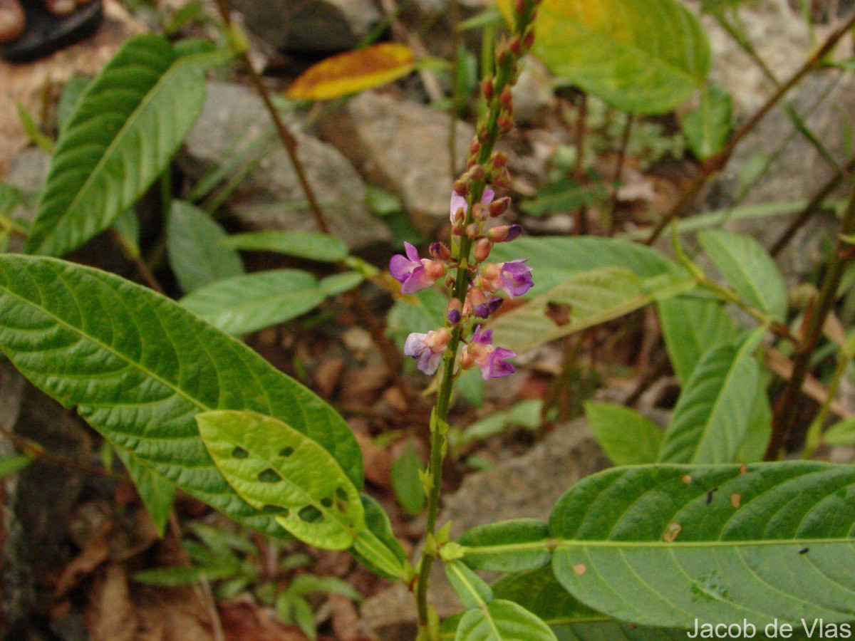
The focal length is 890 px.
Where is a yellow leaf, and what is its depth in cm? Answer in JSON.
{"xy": [352, 72], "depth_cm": 33.9}
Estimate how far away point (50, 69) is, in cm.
40.7
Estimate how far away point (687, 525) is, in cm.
19.8
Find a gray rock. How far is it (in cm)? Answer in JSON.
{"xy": [277, 171], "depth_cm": 43.9}
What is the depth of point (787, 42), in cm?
53.1
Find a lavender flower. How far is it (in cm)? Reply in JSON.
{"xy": [415, 270], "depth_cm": 17.8}
